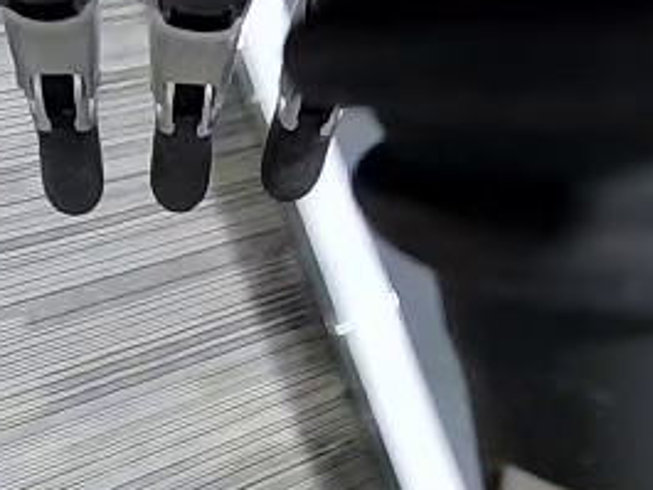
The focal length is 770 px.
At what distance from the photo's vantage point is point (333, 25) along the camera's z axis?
0.066m

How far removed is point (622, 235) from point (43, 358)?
0.555 metres

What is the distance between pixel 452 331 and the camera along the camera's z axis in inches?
3.02

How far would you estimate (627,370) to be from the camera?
0.067 m

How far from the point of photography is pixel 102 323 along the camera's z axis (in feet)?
1.929

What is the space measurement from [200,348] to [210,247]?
0.089 metres

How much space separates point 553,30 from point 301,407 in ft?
2.046

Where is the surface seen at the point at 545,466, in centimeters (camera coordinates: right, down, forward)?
(2.0, 2.1, 7.5)

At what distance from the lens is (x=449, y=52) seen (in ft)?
0.197

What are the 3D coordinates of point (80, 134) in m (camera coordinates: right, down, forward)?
(-0.057, -0.026, 0.174)

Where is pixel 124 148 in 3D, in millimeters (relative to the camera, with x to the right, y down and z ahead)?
(-169, -81, 637)

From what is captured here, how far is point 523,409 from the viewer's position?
0.073 metres

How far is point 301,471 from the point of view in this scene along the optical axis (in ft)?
2.113

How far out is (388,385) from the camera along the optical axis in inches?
23.27

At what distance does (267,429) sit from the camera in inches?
25.10

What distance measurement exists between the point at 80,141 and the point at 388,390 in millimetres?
447
